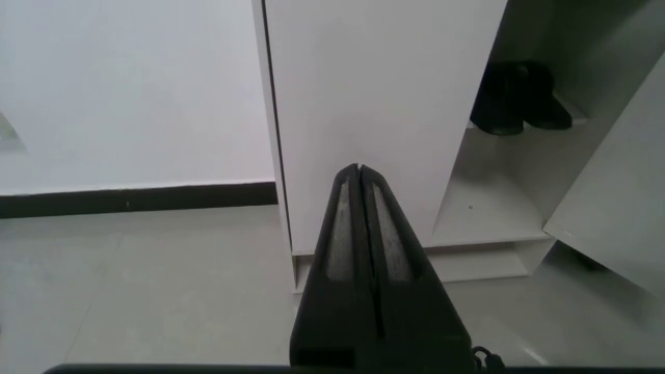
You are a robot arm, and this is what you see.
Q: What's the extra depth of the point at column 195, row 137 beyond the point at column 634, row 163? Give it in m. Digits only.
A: 0.25
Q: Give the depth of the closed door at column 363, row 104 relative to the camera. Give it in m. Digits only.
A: 0.40
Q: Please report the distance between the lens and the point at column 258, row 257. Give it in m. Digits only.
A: 0.78
